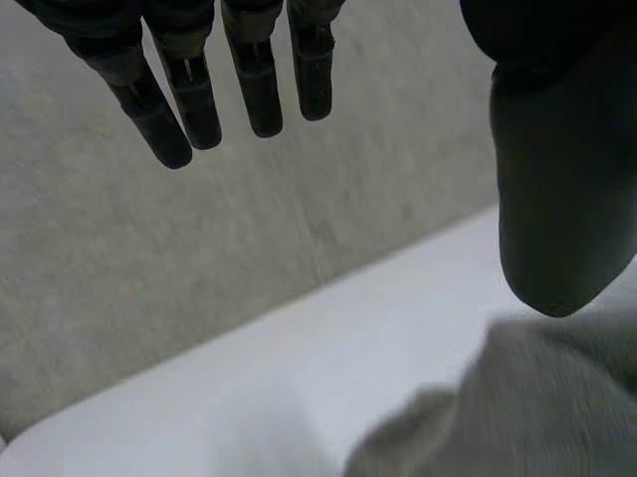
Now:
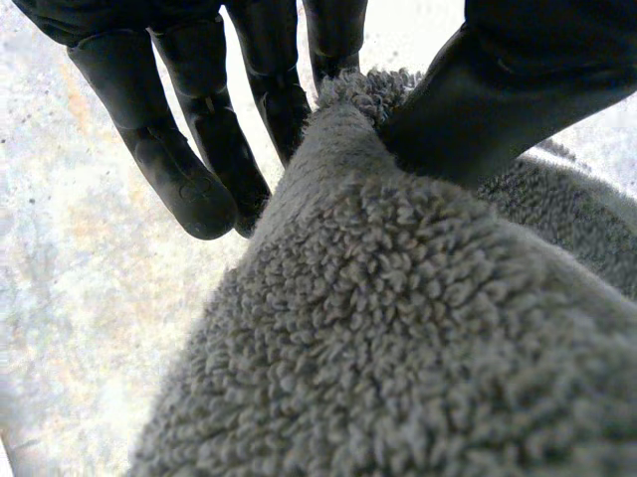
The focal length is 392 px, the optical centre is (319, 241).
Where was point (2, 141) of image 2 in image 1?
out of view
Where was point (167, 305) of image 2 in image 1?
[94, 220]
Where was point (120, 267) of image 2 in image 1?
[36, 184]
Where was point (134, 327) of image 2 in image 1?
[63, 242]
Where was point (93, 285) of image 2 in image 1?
[8, 204]
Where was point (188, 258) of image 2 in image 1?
[109, 172]
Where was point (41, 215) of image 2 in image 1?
out of view
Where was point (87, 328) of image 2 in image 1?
[11, 247]
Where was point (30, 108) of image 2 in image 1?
out of view
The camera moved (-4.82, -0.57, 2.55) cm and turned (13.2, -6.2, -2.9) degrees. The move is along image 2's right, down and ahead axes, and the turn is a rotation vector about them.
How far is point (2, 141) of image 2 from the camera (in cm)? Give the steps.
Match in image 1: out of view, so can't triangulate
Estimated depth: about 55.1 cm
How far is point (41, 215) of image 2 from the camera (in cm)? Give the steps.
Match in image 1: out of view, so can't triangulate
Estimated depth: about 56.0 cm
